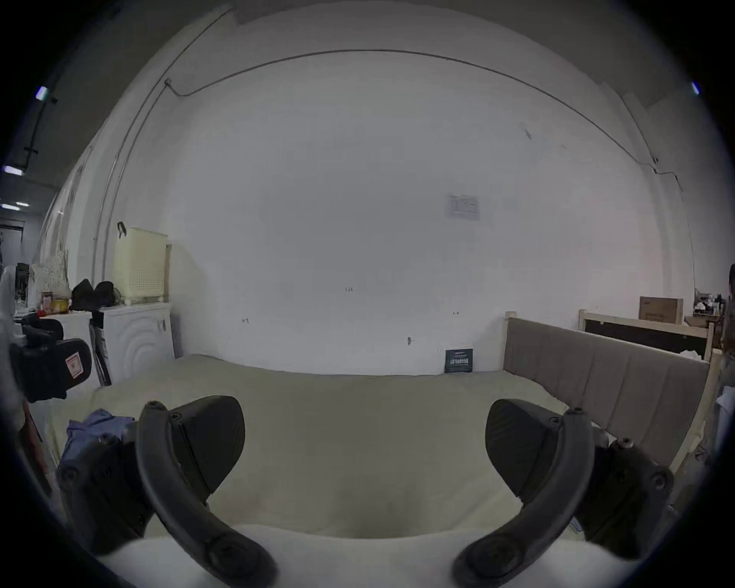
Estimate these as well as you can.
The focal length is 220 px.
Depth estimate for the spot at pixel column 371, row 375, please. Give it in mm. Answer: Roughly 1168 millimetres.
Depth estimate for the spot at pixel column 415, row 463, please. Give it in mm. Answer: Roughly 457 millimetres.
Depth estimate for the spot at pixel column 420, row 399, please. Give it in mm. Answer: Roughly 839 millimetres.
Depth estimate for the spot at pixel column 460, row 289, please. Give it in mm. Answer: Roughly 1166 millimetres.
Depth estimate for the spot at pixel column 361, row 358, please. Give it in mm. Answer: Roughly 1174 millimetres.
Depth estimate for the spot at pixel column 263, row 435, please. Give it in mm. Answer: Roughly 527 millimetres.
